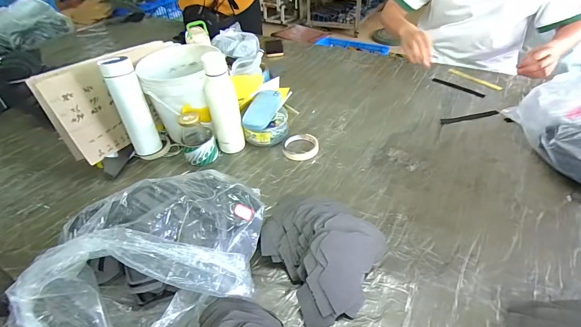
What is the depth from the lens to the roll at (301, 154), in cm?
76.1
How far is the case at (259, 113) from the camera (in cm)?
77.8
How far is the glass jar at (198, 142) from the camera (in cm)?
73.6
